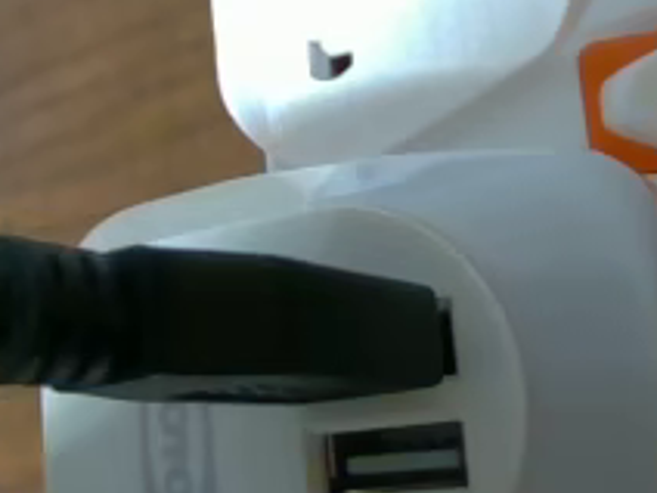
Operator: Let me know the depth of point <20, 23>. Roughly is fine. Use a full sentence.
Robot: The camera depth at point <20, 23> is 20 centimetres.
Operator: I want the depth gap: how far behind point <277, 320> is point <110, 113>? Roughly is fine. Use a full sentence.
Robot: With point <277, 320> set to zero depth, point <110, 113> sits at 12 centimetres.
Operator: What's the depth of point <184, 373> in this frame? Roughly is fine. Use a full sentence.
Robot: Point <184, 373> sits 6 centimetres from the camera.
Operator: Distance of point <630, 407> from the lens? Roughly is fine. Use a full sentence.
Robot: The range from the camera to point <630, 407> is 8 centimetres.
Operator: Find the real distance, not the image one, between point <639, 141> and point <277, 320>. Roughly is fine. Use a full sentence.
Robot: Between point <639, 141> and point <277, 320>, the distance is 6 centimetres.
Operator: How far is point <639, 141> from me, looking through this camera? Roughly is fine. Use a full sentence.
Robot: Point <639, 141> lies at roughly 11 centimetres from the camera.
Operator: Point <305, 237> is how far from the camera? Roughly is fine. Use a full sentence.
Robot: From the lens, point <305, 237> is about 9 centimetres away.
